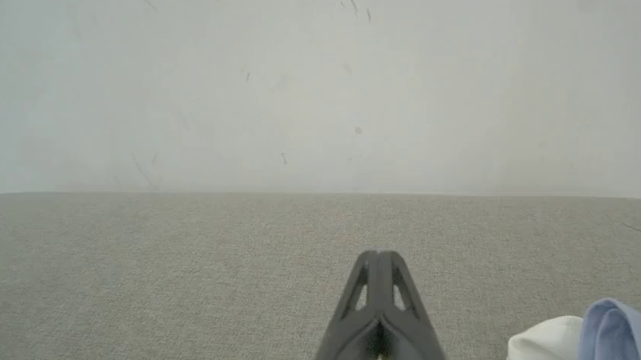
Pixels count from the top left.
Quick one: point column 251, row 181 nearer the lens than point column 467, row 280? Answer: No
Give the 3D distance separating point column 629, row 342 and point column 422, row 146. I need it in cm. Answer: 43.3 cm
How far into the scene is point column 476, row 279, counting from the camera in cm? Answer: 30.3 cm
